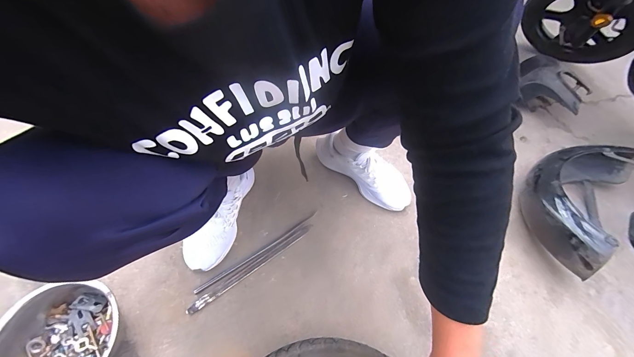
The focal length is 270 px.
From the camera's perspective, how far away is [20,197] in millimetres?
195

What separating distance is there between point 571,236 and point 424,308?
310 millimetres

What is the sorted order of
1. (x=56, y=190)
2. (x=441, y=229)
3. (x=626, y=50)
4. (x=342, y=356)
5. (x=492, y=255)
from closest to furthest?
1. (x=56, y=190)
2. (x=492, y=255)
3. (x=441, y=229)
4. (x=342, y=356)
5. (x=626, y=50)

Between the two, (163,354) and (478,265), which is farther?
(163,354)

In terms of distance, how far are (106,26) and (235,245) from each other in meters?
0.499

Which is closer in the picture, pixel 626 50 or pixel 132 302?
pixel 132 302

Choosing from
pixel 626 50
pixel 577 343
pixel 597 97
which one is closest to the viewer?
pixel 577 343

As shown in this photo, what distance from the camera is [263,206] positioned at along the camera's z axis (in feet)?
2.134

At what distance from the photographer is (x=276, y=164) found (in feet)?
2.315

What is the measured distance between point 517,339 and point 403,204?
0.326 metres

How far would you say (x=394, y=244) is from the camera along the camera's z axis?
61.3cm

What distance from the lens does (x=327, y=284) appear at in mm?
556

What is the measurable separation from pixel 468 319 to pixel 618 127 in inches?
45.20

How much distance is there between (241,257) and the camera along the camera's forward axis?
579 mm

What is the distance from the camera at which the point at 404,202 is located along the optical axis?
0.632 metres

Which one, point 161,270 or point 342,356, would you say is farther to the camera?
point 161,270

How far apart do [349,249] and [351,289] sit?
8.4 cm

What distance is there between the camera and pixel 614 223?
67.5 cm

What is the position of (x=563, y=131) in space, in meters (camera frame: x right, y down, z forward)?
(0.739, -0.141, 0.823)

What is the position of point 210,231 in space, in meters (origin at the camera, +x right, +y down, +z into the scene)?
(-0.213, 0.106, 0.545)

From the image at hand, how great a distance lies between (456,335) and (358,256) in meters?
0.338

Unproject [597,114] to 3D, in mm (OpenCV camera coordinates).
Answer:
(980, -222, 957)

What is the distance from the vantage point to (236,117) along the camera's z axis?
231 mm
